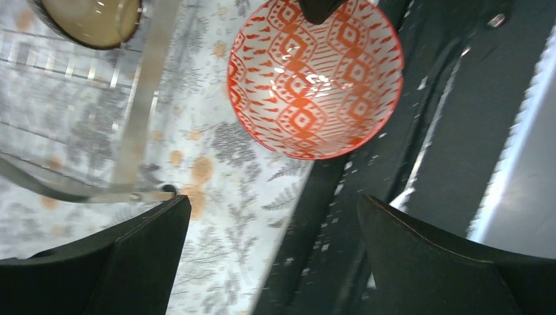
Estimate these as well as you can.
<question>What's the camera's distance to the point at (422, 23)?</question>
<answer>I'd say 27.3 cm.</answer>
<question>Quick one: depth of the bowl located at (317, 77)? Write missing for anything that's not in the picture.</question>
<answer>Depth: 23.9 cm.</answer>
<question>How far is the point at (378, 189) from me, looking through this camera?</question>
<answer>It's 27.3 cm away.</answer>
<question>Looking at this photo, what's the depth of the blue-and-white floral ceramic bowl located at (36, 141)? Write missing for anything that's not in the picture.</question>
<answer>missing</answer>
